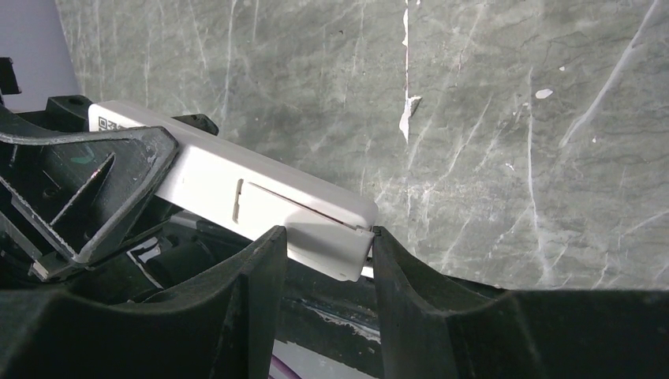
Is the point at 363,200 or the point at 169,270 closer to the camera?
the point at 363,200

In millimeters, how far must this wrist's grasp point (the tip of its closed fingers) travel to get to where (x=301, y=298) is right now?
230

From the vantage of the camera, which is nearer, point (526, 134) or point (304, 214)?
point (304, 214)

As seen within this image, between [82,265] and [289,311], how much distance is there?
23.1cm

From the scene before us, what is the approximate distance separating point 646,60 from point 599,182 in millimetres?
66

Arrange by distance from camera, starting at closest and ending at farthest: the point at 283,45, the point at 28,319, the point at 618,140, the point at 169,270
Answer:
the point at 28,319, the point at 618,140, the point at 283,45, the point at 169,270

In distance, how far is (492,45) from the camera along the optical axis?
8.09 inches

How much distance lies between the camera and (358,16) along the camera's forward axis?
0.245 m

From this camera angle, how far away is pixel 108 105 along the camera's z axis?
167mm

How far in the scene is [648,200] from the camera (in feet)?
0.611

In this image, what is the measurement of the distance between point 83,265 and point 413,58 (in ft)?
0.754

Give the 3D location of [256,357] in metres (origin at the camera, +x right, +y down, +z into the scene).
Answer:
(-0.023, 0.047, 0.094)

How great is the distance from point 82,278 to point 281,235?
0.705ft

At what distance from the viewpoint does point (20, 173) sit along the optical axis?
172mm

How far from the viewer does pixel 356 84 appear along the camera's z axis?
0.260m

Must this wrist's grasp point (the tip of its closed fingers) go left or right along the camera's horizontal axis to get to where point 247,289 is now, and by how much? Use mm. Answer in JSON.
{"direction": "left", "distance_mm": 17}

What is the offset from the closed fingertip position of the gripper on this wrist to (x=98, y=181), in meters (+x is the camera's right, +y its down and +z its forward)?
(-0.112, -0.022, 0.015)

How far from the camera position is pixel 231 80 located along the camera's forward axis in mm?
328

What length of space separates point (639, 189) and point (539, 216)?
0.052 meters

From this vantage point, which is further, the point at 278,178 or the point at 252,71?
the point at 252,71

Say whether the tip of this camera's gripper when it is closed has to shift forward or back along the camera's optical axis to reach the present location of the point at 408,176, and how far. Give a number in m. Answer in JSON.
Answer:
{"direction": "forward", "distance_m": 0.109}

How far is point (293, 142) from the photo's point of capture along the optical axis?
0.309m

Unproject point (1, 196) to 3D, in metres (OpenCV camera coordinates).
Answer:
(-0.172, 0.004, 0.172)

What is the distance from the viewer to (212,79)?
34.1 cm

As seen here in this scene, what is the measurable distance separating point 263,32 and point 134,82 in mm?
222

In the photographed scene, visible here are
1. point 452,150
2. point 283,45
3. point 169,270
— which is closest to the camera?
point 452,150

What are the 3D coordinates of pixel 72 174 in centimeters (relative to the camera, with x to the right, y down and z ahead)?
(-13.6, -0.7, 17.2)
